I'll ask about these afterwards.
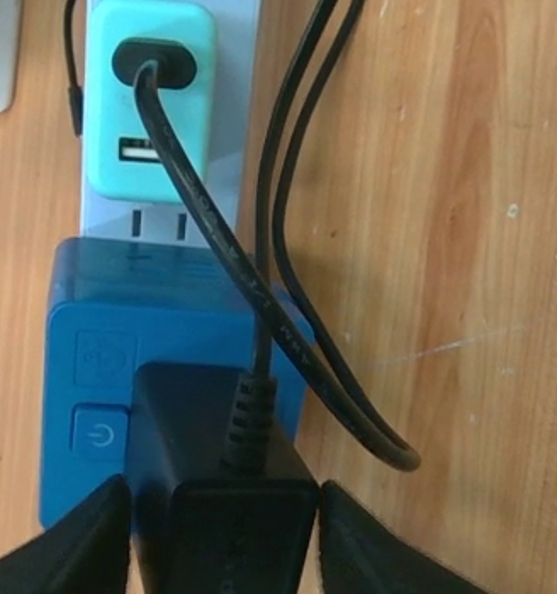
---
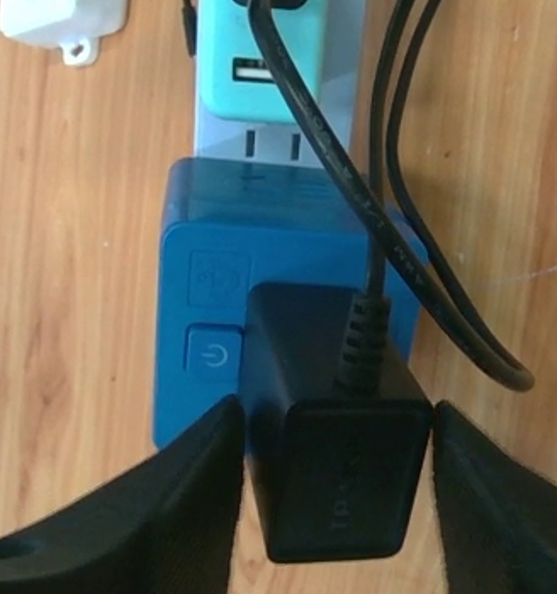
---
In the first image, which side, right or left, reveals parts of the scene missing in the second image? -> right
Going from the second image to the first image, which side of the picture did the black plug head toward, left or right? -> left
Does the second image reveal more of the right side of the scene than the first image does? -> no
